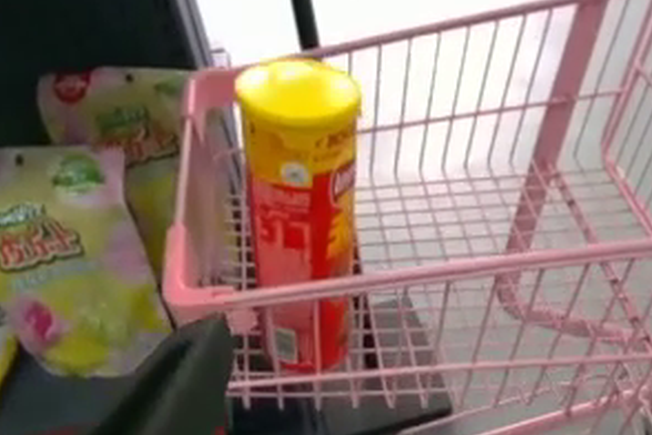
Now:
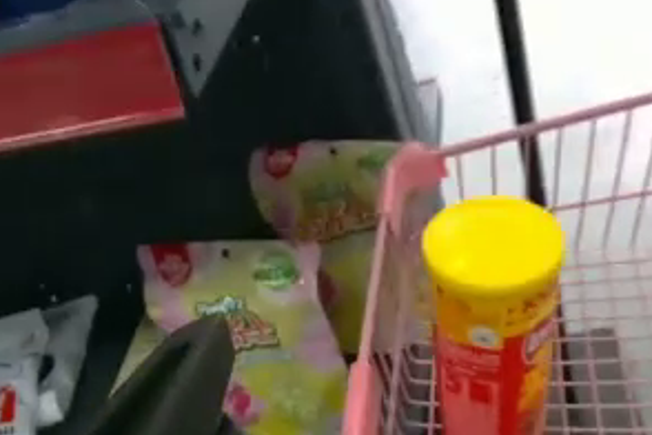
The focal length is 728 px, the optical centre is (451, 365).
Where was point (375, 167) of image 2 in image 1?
[175, 91]
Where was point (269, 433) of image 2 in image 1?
[73, 356]
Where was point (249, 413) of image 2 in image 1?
[50, 335]
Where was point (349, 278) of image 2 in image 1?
[153, 207]
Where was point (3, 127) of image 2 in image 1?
out of view
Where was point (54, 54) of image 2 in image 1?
out of view
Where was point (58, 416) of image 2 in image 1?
out of view
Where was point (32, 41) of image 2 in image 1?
out of view
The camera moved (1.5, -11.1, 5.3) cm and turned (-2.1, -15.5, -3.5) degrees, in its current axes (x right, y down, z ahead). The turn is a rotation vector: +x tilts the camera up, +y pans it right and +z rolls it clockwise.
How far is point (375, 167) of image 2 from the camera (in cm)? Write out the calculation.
Match in image 1: (175, 91)
Lens distortion: small
With the camera's turn undone = (175, 91) rotated by (2.1, 15.5, 3.5) degrees = (398, 67)
Parallax in y = 67 - 167 = -100 px
Pixels from centre = 67 - 365 = -298 px
Depth = (focal length * move down - pixels from centre * move ahead) / parallax = (728 * (-11.1) - (-298) * 5.3) / (-100) = (-8080.8 - (-1579.4)) / (-100) = -6501.4 / (-100) = 65.0 cm
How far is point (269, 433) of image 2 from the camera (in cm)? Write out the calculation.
Match in image 1: (73, 356)
Lens distortion: small
With the camera's turn undone = (73, 356) rotated by (2.1, 15.5, 3.5) degrees = (298, 316)
Parallax in y = 316 - 433 = -117 px
Pixels from centre = 316 - 365 = -49 px
Depth = (focal length * move down - pixels from centre * move ahead) / parallax = (728 * (-11.1) - (-49) * 5.3) / (-117) = (-8080.8 - (-259.7)) / (-117) = -7821.1 / (-117) = 66.8 cm
